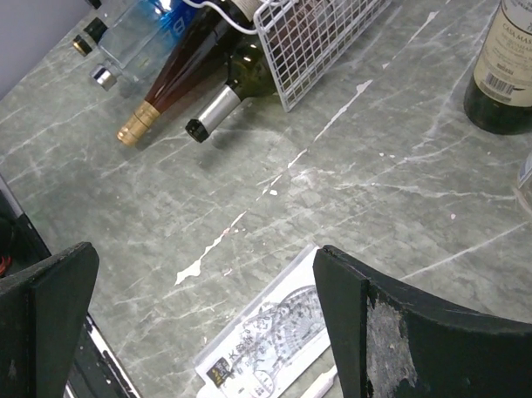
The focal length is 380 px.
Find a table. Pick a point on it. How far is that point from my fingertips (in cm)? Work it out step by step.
Where the fingertips would meet: pixel (204, 253), depth ≈ 14.9 cm
Table: pixel (296, 199), depth ≈ 41.7 cm
Ahead = object depth - fingertip depth = 41.7 - 14.9 = 26.8 cm
Right of the fingertips ≈ 9.1 cm
Down from the fingertips ≈ -2.6 cm
Straight-line distance = √(ahead² + right² + down²) = √(26.8² + 9.1² + (-2.6)²) = 28.4 cm
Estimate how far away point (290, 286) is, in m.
0.38
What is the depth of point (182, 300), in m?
0.42
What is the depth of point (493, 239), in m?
0.34
